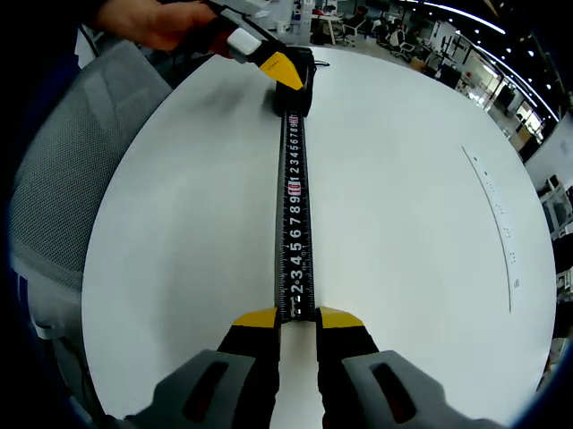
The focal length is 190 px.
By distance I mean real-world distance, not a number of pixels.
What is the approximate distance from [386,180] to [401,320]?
5.43 inches

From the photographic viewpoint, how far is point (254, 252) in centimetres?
14.7

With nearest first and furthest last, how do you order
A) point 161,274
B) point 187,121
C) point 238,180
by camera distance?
point 161,274 → point 238,180 → point 187,121

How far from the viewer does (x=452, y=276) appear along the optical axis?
0.455 feet

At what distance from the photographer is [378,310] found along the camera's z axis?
129mm

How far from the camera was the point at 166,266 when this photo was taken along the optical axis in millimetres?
137

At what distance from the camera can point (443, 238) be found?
15.6 centimetres

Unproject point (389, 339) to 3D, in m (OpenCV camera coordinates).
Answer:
(0.078, 0.098, 0.118)

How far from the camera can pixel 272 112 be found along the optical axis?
0.224m

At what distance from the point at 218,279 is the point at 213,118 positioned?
0.693ft

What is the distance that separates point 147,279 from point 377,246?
21.0cm

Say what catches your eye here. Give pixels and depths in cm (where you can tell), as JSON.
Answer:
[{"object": "case", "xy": [299, 100], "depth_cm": 19.1}, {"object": "grey mesh chair", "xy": [72, 170]}, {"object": "numbered blade", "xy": [295, 214], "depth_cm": 14.0}]

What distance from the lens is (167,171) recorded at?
18.0cm

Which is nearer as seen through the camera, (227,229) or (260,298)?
(260,298)

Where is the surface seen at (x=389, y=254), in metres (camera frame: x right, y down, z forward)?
(0.083, 0.030, 0.149)

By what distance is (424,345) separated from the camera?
0.112 meters

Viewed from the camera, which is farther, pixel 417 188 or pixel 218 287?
pixel 417 188

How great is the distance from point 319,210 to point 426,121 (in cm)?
29.2
